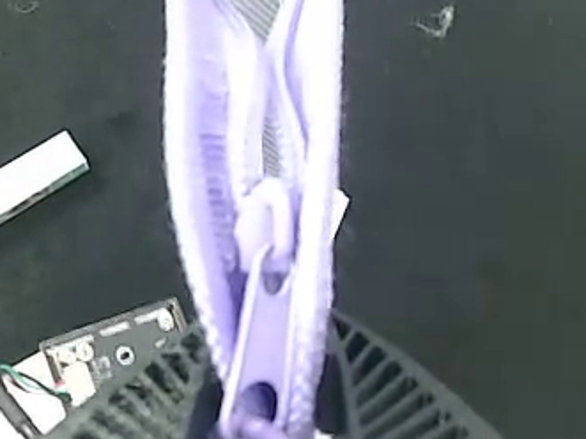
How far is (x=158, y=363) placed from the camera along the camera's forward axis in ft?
0.39

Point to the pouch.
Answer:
[248,69]

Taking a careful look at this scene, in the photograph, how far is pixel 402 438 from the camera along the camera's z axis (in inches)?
3.94

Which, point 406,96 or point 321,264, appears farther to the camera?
point 406,96

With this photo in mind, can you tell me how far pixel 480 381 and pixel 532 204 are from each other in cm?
8.3

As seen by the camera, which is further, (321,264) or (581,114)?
(581,114)

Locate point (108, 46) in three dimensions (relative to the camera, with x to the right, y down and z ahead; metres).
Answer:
(-0.080, -0.075, 0.351)

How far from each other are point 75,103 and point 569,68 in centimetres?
22.6

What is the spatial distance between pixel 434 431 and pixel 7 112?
0.28 metres

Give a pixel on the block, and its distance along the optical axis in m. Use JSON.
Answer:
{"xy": [9, 184], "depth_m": 0.323}

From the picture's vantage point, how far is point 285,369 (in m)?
0.11

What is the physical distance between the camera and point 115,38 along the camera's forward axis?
1.154 feet

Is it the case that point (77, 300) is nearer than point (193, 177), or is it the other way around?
point (193, 177)

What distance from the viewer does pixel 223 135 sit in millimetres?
122

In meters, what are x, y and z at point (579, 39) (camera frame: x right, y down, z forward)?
(0.137, -0.086, 0.377)

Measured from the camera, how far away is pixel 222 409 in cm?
11.2

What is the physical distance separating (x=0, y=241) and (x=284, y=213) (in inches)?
9.52

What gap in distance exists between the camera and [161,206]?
340 millimetres

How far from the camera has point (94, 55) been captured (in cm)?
34.9
